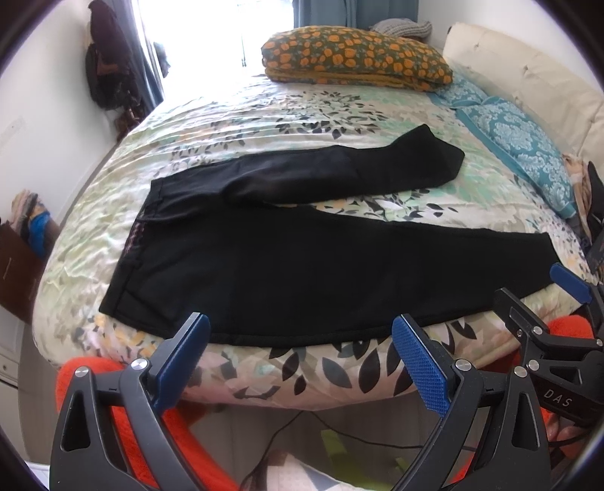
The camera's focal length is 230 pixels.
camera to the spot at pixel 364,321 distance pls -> 10.2 in
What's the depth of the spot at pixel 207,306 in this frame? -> 10.6 in
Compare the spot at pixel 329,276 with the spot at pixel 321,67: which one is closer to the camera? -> the spot at pixel 329,276
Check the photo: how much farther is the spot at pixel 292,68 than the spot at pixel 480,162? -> 11.4 in
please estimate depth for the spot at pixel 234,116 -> 25.3 in
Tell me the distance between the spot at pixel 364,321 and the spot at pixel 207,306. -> 7.6 in
